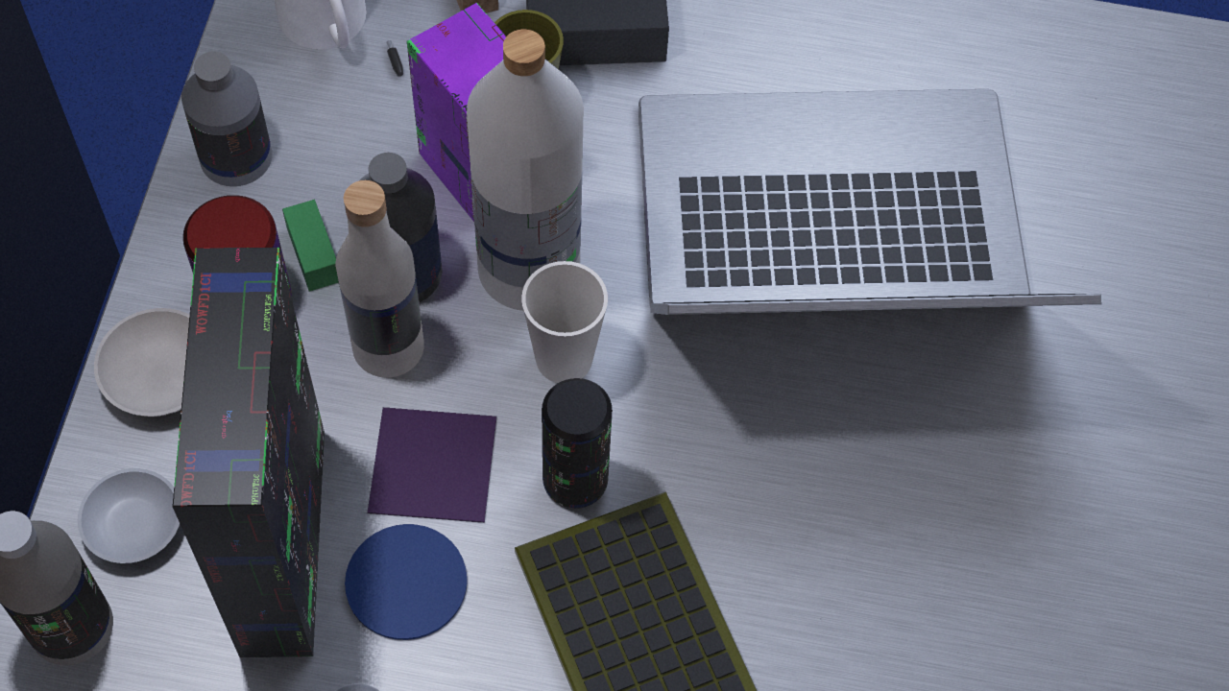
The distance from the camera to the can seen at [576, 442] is 142 centimeters.
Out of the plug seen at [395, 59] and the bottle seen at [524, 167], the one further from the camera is the plug.
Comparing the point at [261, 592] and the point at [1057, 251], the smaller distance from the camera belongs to the point at [261, 592].
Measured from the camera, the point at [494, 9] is 177 centimeters away.
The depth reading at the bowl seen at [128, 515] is 152 centimeters.
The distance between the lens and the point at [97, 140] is 272 centimeters.
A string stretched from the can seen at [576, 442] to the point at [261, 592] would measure 25 centimeters.
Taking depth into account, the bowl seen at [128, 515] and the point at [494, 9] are 58 centimeters apart.
